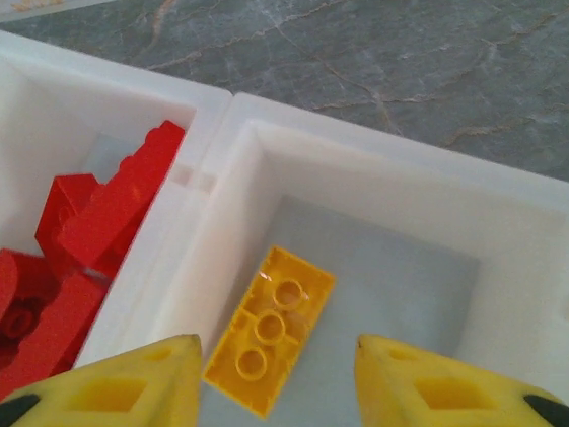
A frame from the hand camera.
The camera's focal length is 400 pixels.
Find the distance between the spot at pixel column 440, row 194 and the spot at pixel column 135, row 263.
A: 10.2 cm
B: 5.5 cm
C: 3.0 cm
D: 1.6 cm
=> A
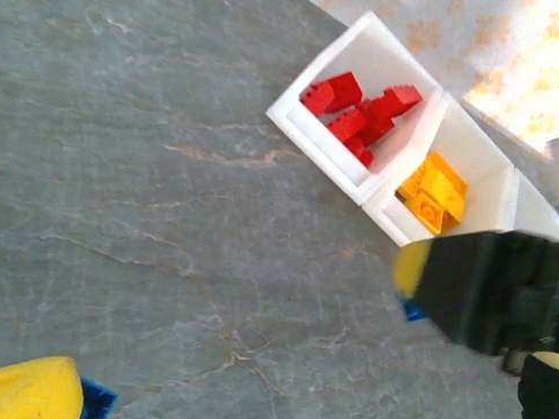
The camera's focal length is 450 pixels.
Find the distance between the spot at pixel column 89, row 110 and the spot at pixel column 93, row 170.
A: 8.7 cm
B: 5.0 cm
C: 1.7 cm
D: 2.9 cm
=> B
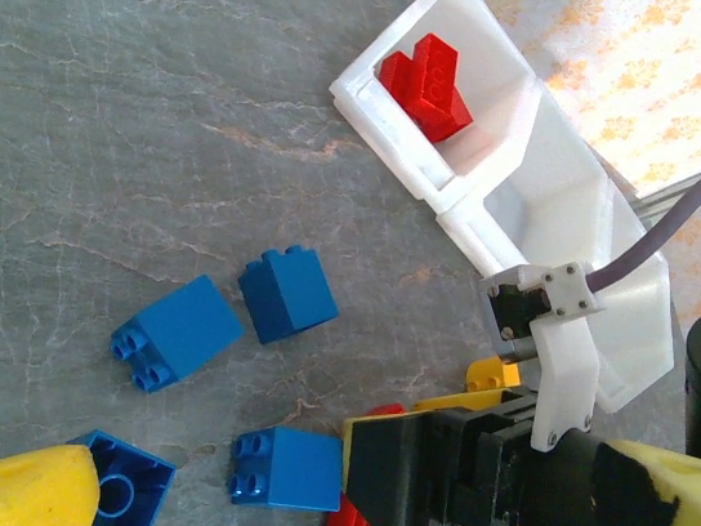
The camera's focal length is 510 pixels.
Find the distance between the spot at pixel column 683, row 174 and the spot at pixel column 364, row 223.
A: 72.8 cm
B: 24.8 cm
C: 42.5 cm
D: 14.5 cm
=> A
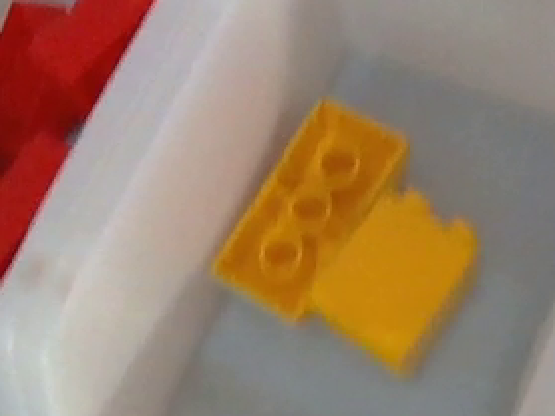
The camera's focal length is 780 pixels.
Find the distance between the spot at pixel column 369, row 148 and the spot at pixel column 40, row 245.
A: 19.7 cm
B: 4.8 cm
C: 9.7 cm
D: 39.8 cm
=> C
